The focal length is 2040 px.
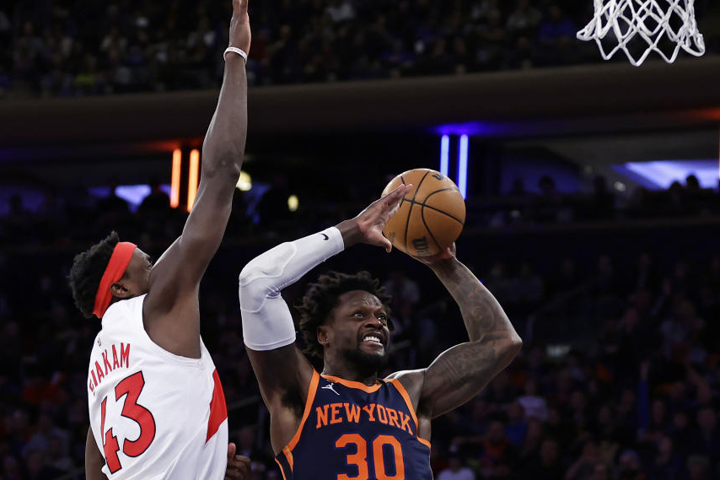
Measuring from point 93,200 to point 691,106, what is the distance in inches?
411

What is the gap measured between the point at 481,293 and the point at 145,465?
2.38 metres

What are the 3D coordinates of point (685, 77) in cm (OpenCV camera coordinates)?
(386, -193, 2417)

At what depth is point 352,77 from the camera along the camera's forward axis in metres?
26.1

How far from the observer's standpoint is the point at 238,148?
19.5 feet

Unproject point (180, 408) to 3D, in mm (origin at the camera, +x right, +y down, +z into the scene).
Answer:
(-496, 466, 5638)

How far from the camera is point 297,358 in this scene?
22.3ft

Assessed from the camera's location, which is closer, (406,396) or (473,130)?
(406,396)

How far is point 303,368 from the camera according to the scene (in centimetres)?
688

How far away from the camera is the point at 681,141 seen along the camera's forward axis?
29.1 m

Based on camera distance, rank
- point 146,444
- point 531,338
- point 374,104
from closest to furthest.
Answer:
1. point 146,444
2. point 531,338
3. point 374,104

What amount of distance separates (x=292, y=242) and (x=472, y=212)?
20266 mm

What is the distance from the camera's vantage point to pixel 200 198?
5.80m

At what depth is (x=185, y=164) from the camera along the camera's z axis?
30347 mm

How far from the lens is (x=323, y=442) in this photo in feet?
22.0

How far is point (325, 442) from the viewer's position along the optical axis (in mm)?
6691

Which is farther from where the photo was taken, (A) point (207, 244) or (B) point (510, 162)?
(B) point (510, 162)

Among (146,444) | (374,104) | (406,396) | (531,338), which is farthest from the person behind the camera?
(374,104)

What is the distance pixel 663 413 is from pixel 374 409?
10.8 metres

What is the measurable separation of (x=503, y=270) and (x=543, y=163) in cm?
732

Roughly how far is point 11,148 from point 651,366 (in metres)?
13.5

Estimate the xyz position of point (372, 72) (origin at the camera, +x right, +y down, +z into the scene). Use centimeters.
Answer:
(16, -214, 2603)

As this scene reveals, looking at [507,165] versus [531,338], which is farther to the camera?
[507,165]
